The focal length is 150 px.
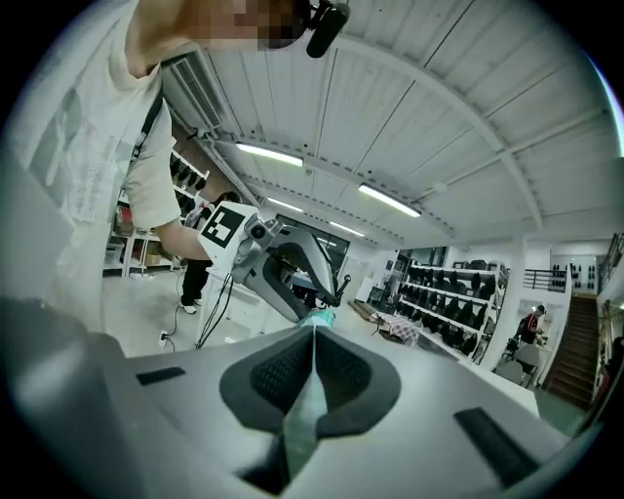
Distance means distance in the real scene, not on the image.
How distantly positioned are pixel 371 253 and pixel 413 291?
2.60m

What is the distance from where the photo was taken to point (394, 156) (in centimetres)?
171.8

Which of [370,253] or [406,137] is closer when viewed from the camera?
[406,137]

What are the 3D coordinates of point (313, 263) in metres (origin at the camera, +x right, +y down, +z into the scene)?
(-0.001, 0.012, 0.173)

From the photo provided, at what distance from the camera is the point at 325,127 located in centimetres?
172.4

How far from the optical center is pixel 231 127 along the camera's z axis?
2.15 meters

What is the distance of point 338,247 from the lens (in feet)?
17.34

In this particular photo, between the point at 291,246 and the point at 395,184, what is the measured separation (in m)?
2.85

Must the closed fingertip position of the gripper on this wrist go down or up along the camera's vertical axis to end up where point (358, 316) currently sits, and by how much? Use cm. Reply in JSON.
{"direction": "down", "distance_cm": 198.6}

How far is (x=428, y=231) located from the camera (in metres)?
3.12

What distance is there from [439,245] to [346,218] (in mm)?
2937

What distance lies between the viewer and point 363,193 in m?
3.04

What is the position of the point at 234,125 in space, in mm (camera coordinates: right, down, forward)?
(-1553, -2490, 2090)

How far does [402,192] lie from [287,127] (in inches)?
91.73

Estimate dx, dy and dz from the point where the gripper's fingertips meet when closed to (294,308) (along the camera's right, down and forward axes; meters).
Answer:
(-0.017, 0.015, 0.067)

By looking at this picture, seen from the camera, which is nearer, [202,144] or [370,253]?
[202,144]

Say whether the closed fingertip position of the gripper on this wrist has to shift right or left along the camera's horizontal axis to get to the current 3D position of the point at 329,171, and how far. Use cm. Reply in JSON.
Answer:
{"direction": "right", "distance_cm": 26.9}

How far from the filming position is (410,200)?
8.144 ft

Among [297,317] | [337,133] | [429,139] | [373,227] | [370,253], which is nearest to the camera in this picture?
[297,317]

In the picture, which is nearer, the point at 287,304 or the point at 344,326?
the point at 287,304

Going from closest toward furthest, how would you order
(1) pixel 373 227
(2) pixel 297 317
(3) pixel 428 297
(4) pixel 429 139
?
(2) pixel 297 317, (4) pixel 429 139, (3) pixel 428 297, (1) pixel 373 227

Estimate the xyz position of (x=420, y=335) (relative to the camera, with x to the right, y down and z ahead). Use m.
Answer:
(1.970, 1.530, 2.169)

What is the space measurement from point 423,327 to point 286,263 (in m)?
3.25

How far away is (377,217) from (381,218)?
0.12 m

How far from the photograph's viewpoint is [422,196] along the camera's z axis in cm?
218.5

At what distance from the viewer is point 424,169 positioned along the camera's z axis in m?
1.63

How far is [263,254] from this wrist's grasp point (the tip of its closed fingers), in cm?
11.6
